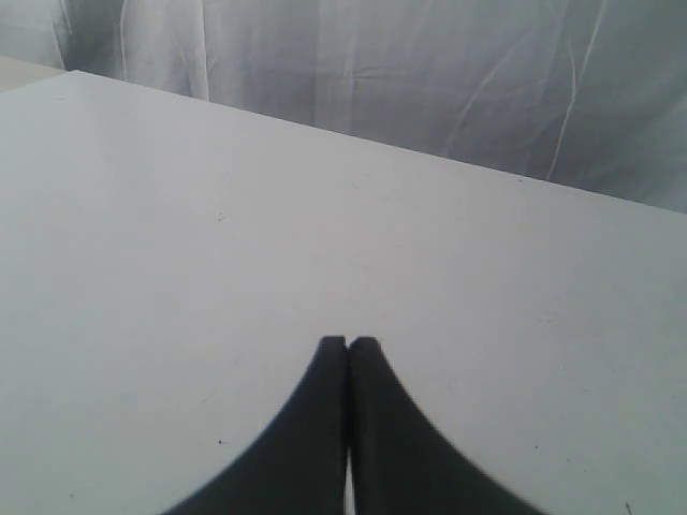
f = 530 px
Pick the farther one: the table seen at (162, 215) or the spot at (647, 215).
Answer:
the spot at (647, 215)
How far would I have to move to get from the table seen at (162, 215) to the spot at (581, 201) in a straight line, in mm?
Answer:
approx. 467 millimetres
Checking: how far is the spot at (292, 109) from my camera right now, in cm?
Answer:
approx. 87.3 centimetres
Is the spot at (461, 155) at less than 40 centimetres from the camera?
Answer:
no
